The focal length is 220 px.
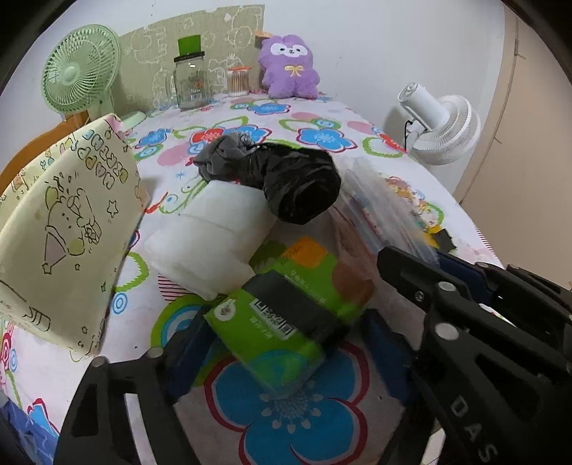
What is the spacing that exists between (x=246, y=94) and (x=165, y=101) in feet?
0.808

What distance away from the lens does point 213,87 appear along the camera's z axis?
465mm

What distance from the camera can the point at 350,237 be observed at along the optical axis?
14.1 cm

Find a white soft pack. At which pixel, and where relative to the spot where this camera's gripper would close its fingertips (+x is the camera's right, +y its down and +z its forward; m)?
[215, 243], offset (-0.041, -0.038, -0.012)

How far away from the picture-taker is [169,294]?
12.6 centimetres

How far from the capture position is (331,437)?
0.078 metres

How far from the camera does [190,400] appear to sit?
0.287 ft

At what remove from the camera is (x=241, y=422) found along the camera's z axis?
0.083m

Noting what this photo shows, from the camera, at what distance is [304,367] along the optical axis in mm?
84

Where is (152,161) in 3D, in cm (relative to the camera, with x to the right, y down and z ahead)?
(-18.1, -11.8, 23.5)

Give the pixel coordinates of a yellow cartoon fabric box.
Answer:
(64, 229)

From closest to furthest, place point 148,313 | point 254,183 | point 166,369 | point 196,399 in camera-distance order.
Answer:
1. point 166,369
2. point 196,399
3. point 148,313
4. point 254,183

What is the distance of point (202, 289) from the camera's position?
0.361 feet

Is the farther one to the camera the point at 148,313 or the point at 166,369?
the point at 148,313

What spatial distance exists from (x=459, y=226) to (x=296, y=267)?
0.607 ft

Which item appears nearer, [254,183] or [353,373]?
[353,373]

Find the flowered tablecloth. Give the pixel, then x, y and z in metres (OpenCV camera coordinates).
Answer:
(315, 422), at (0.013, 0.085, 0.084)

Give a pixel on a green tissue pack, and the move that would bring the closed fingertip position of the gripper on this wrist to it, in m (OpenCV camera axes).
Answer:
(286, 315), offset (-0.001, -0.005, -0.034)

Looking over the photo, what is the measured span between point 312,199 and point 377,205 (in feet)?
0.130

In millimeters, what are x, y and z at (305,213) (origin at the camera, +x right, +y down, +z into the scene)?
(10, -21, 124)

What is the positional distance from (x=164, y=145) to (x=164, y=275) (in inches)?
9.95
